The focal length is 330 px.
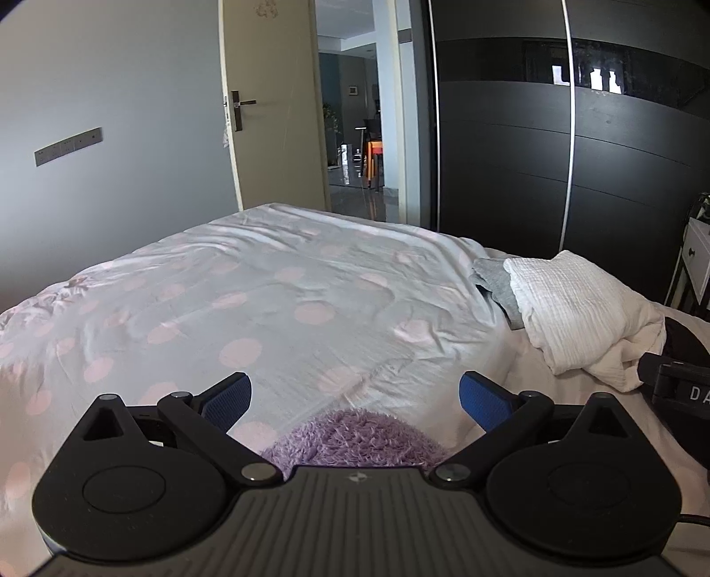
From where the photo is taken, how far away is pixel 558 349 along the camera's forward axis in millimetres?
389

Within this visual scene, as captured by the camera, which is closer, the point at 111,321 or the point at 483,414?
the point at 483,414

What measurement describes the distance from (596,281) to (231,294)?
699mm

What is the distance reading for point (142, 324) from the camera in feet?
1.920

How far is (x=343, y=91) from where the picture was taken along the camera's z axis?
4275 millimetres

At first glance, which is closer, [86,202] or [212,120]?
[86,202]

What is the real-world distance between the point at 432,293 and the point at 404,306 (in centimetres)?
7.1

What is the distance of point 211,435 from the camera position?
7.2cm

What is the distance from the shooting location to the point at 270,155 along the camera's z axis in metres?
1.971

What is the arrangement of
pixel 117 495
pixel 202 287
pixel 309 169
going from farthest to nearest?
pixel 309 169 > pixel 202 287 > pixel 117 495

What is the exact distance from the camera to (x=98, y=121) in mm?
1236

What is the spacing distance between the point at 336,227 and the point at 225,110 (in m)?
1.329

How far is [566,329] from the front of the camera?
40.3cm

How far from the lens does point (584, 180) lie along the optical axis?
1.224 m

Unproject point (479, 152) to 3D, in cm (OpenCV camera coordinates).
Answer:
(67.2, -78.4, 158.8)

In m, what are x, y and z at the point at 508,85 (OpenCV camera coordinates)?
(0.771, -1.059, 1.282)

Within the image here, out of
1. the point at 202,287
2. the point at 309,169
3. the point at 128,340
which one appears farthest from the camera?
the point at 309,169

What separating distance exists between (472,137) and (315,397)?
1.678 m

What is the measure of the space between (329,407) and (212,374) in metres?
0.192

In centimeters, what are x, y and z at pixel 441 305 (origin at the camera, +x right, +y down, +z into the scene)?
(15.7, 1.5, 58.9)

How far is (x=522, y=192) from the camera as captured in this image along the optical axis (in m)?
1.506

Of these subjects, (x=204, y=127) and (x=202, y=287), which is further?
(x=204, y=127)

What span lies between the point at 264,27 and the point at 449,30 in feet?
3.885
